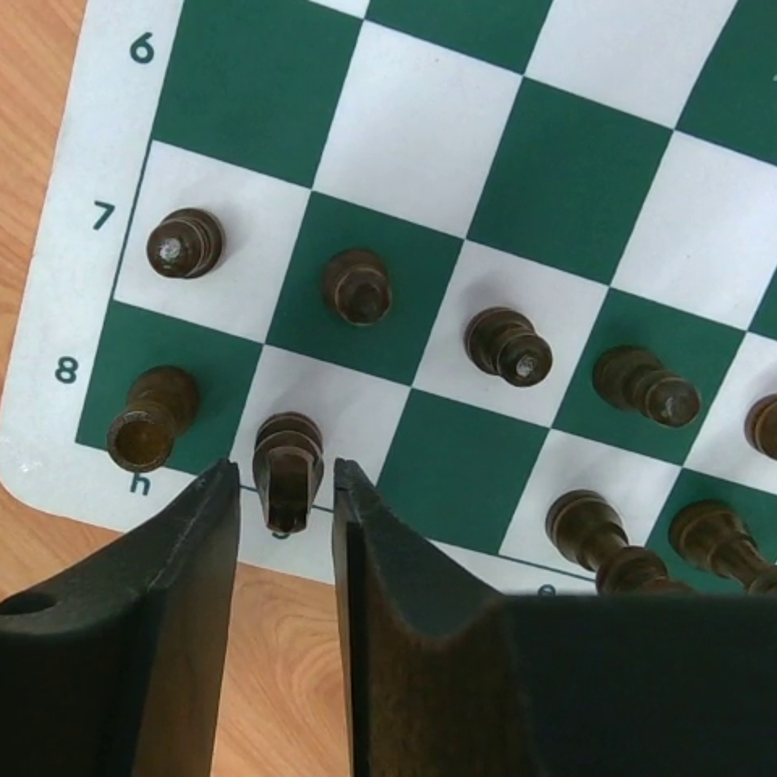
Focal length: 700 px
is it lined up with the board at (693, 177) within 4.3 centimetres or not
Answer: No.
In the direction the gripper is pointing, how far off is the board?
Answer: I'd say 5.7 centimetres.
